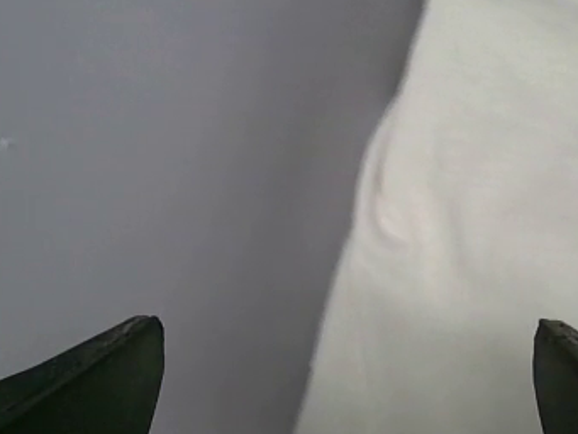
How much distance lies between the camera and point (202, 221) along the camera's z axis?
25.0 centimetres

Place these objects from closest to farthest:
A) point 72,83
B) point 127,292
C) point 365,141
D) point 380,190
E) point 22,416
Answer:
point 22,416 < point 72,83 < point 127,292 < point 380,190 < point 365,141

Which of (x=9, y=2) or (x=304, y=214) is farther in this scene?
(x=304, y=214)

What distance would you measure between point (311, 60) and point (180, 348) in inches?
5.10

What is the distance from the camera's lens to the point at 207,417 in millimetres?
282

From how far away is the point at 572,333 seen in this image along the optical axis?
0.124 m

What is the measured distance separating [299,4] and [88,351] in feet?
0.612

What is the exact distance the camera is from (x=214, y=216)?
255 millimetres

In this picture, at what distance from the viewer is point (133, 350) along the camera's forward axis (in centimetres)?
13.6

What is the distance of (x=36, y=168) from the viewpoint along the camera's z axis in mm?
186

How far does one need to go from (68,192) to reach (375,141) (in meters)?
0.173

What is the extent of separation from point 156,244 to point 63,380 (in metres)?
0.126

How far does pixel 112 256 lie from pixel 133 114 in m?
0.045

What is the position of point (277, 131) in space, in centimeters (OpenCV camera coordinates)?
(-0.4, -3.4, 27.7)

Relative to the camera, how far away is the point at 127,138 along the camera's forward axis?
0.210m

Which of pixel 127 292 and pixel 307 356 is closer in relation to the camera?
pixel 127 292

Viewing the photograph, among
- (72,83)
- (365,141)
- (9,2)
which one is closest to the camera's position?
(9,2)

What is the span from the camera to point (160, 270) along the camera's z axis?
0.236 m

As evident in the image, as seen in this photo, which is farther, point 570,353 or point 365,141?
point 365,141

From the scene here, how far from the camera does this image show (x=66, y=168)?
194 millimetres

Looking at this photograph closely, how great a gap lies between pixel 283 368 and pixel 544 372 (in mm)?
209

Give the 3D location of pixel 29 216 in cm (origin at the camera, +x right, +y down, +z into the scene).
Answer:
(-6.9, 0.0, 18.7)

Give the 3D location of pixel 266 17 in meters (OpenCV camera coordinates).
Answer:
(-0.007, -0.073, 0.254)
